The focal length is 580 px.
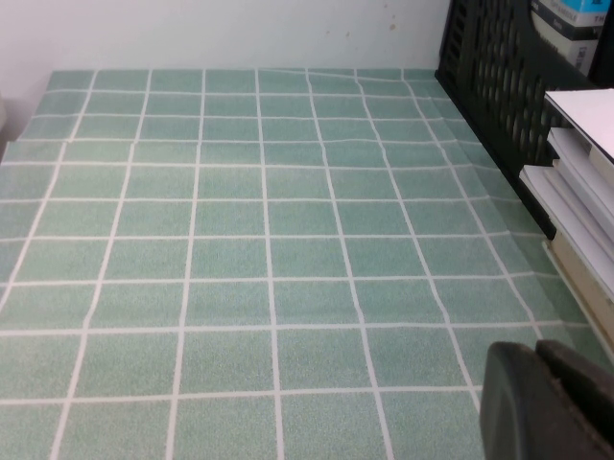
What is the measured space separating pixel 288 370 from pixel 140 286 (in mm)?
108

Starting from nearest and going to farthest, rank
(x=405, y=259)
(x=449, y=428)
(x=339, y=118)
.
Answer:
(x=449, y=428) → (x=405, y=259) → (x=339, y=118)

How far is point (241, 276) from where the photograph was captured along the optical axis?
0.365 m

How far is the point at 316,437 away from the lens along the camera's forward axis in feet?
0.928

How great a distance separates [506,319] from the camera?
349 mm

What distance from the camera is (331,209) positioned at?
1.390 ft

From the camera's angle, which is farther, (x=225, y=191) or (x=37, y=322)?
(x=225, y=191)

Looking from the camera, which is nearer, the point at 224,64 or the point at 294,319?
the point at 294,319

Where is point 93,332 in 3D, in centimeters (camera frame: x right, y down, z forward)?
(-11.9, 5.3, 32.4)

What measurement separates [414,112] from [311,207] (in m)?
0.182

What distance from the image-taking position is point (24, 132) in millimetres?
475

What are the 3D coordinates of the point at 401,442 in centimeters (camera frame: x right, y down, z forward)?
(4.5, 10.0, 28.4)

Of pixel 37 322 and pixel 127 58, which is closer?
pixel 37 322

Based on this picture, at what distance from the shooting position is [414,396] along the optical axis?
0.304 metres

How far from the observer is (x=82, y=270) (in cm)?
36.0

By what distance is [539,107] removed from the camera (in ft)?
1.399

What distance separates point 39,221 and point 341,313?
0.211 meters

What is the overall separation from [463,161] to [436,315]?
183mm

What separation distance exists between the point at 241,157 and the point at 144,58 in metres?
0.183

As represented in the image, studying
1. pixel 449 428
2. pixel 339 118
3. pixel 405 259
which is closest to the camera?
pixel 449 428

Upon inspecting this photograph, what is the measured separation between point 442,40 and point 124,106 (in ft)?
1.046

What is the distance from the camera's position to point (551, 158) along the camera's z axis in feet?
1.367

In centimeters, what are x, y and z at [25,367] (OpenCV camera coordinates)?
(-14.6, 6.8, 30.3)
